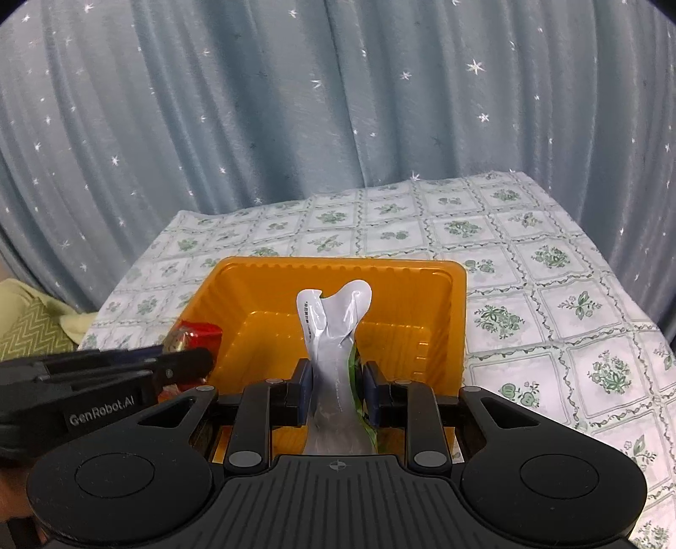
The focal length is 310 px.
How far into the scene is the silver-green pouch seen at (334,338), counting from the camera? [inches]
About 5.6 inches.
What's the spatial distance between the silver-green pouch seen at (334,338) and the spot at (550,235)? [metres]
Looks like 0.385 metres.
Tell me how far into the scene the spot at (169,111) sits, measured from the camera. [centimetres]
I'd estimate 52.9 centimetres.
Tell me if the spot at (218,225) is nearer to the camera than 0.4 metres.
No.
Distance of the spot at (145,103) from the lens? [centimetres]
I'd say 50.2 centimetres.
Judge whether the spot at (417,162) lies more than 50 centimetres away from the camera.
Yes.
